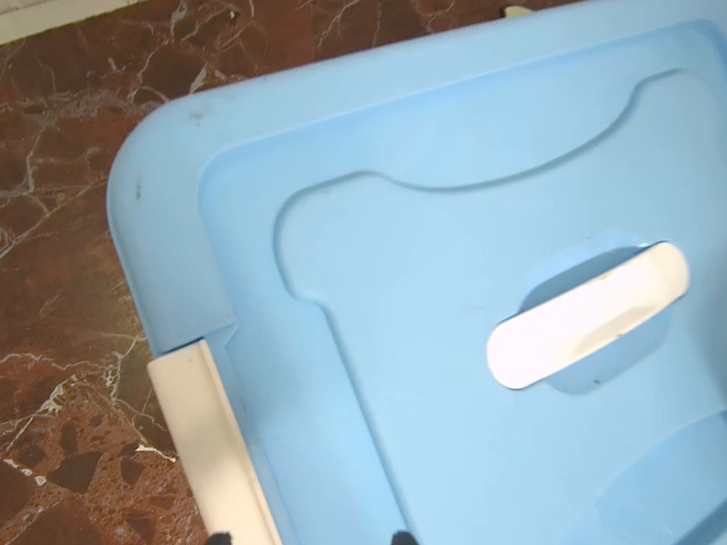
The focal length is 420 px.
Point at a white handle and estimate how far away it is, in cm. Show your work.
Location: (553, 335)
Endpoints: (574, 288), (604, 346)
Size in pixels = sqrt((604 - 574)**2 + (346 - 288)**2) = 65 px
Physical size ~ 2.5 cm
Depth = focal length * physical size / size in pixels = 420 * 2.5 / 65 = 16.2 cm
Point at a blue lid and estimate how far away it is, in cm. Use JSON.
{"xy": [362, 203], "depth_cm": 15.0}
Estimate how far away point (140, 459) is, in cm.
28.2
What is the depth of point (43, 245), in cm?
28.2
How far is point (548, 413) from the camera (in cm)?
16.0
